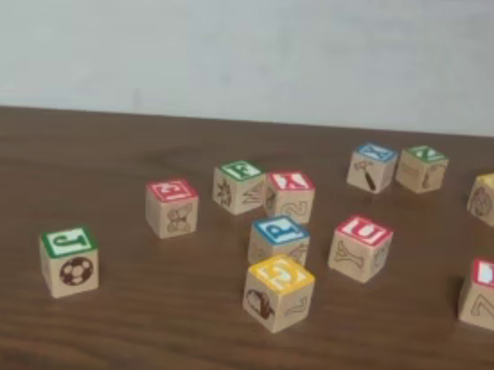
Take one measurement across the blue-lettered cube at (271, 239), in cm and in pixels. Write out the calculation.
Real size ≈ 3.9 cm
Opposite edges: (250, 239), (310, 241)
Size in the image = sqrt((310 - 250)^2 + (241 - 239)^2) = 60 px
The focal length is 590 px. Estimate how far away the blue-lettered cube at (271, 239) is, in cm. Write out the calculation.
Depth = focal length * real size / size in the image = 590 * 3.9 / 60 = 38.4 cm
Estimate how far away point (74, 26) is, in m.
0.58
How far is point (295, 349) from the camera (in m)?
0.34
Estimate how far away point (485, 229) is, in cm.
46.3
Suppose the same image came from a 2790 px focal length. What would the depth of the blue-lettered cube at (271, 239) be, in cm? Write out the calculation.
Depth = focal length * real size / size in the image = 2790 * 3.9 / 60 = 181.3 cm
